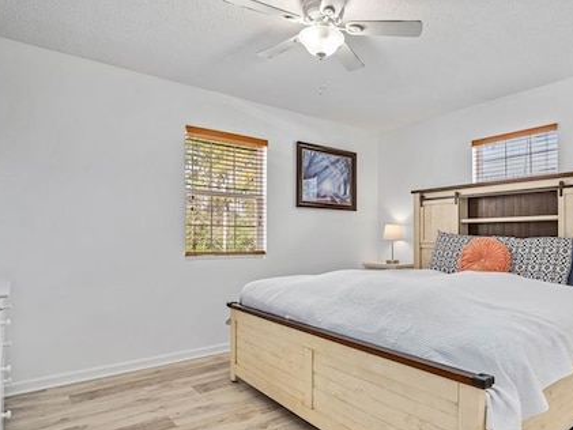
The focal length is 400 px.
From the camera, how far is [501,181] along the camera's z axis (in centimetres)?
349

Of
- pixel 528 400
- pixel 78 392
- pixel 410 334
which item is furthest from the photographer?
pixel 78 392

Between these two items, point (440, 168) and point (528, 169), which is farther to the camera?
point (440, 168)

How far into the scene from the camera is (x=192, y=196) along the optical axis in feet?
12.8

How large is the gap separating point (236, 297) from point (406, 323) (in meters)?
2.56

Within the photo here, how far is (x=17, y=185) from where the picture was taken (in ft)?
10.3

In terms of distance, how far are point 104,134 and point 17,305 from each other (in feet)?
4.69

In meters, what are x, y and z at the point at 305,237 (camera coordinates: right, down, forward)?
(0.23, 0.26, 4.57)

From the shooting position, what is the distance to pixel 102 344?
132 inches

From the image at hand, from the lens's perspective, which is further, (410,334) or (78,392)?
(78,392)

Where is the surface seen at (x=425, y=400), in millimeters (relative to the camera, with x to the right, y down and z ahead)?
(555, 742, 1512)

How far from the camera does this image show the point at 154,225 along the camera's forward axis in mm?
3657

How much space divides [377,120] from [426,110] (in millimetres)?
613

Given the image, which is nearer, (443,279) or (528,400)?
(528,400)

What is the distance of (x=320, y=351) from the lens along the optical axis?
212cm

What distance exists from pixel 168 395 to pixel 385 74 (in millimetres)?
3019

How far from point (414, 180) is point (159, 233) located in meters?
2.90

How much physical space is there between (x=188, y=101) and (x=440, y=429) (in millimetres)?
3406

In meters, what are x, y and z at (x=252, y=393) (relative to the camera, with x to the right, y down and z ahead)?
(-0.23, 1.27, 2.81)

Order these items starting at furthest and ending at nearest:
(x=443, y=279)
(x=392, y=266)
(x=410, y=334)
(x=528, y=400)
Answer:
(x=392, y=266) > (x=443, y=279) > (x=410, y=334) > (x=528, y=400)

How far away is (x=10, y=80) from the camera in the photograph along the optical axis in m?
3.17

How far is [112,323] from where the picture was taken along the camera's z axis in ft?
11.2

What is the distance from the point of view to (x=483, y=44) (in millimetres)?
2836
